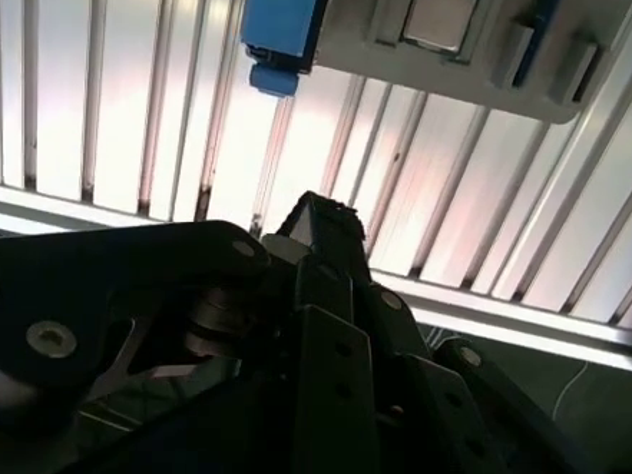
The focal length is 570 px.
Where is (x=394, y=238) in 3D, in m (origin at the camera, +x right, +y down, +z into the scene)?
(0.055, 0.001, 0.406)

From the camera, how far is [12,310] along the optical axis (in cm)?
7.2

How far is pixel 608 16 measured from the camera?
32.7cm

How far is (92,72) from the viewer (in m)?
0.35

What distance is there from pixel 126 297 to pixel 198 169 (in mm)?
302

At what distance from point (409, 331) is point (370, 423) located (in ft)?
0.14

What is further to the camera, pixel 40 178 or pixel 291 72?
pixel 40 178

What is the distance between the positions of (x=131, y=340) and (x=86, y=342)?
0.02 m

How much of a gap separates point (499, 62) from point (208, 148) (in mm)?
186

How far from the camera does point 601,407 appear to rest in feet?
5.38

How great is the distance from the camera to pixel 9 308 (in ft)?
0.23

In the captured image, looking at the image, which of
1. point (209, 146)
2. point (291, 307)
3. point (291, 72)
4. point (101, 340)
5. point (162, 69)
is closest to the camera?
point (101, 340)

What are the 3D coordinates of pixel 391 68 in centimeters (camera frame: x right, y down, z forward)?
(4.4, -9.9, 34.0)

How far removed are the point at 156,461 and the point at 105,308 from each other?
0.03 m

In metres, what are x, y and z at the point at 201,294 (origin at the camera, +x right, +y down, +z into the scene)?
(-0.021, 0.011, 0.104)

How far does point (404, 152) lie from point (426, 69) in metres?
0.06

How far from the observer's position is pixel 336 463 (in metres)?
0.07

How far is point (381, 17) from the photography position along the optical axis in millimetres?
320

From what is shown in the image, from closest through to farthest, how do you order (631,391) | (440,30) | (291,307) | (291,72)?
(291,307) → (291,72) → (440,30) → (631,391)

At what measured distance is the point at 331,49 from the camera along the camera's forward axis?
33.5 centimetres

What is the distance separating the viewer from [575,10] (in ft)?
1.06

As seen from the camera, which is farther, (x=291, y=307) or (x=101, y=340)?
(x=291, y=307)

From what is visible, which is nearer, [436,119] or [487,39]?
[487,39]
